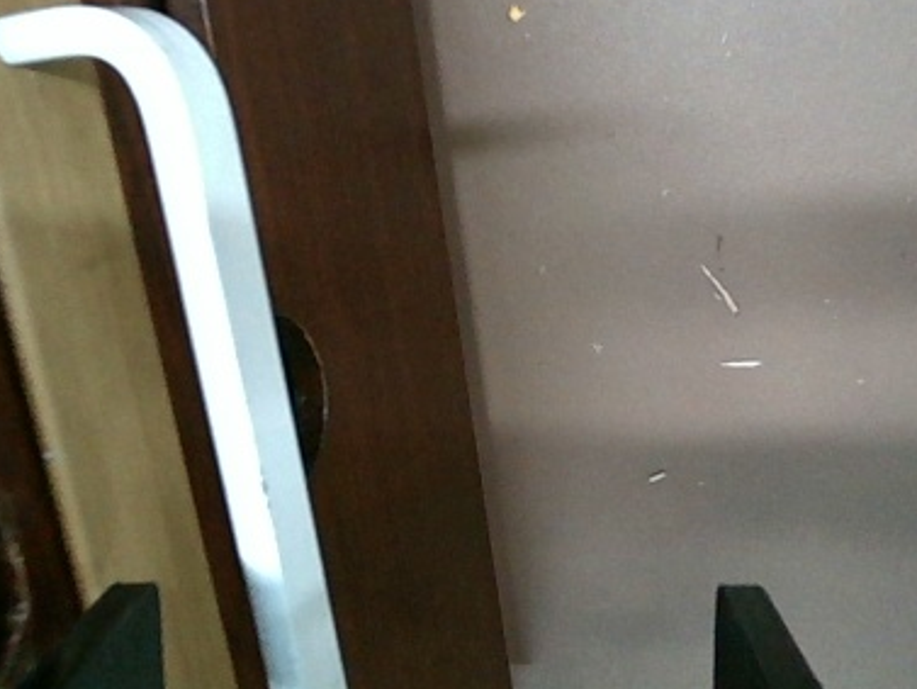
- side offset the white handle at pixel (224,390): 3.3 centimetres to the left
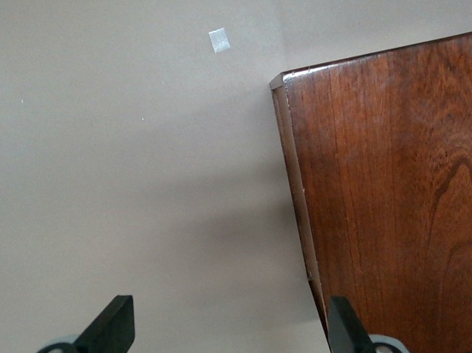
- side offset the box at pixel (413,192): 16.8 centimetres to the right
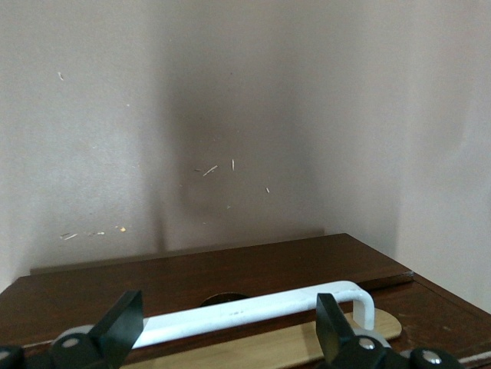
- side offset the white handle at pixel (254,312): 1.4 centimetres to the right
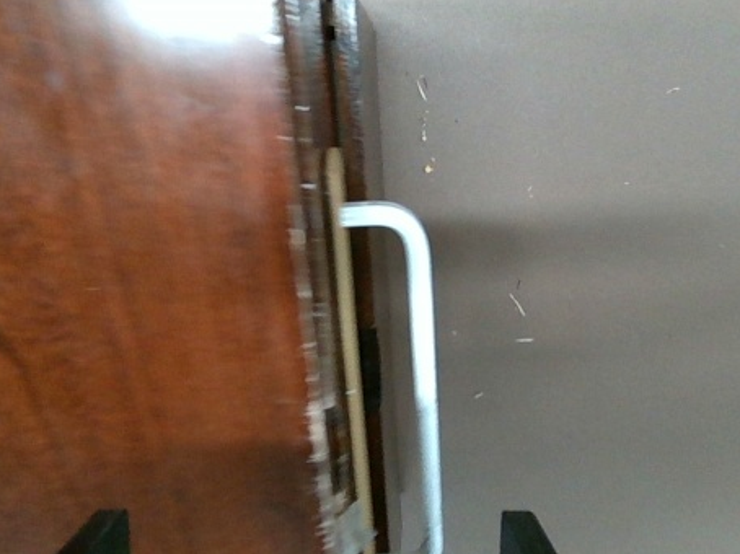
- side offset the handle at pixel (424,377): 3.7 centimetres to the right
